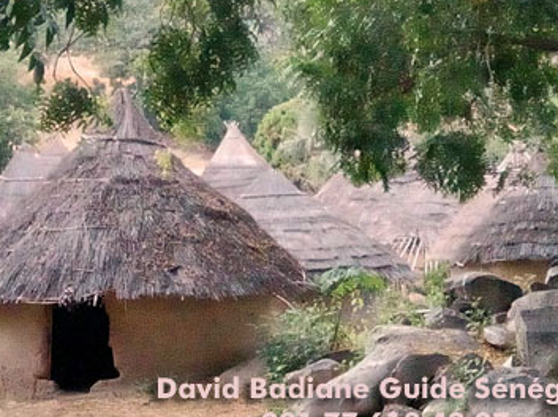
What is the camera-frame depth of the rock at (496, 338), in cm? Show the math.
Edges: (481, 336), (514, 336)
True span across the line of sight ~ 26.8 cm
Span in pixels = 514 - 481 = 33 px
Focal length ~ 1070 px
Depth = focal length * true span / span in pixels = 1070 * 26.8 / 33 = 869.0 cm
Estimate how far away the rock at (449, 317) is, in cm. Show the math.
Edges: (424, 320), (468, 321)
True span across the line of sight ~ 39.2 cm
Span in pixels = sqrt((468 - 424)**2 + (321 - 320)**2) = 44 px
Depth = focal length * true span / span in pixels = 1070 * 39.2 / 44 = 953.3 cm
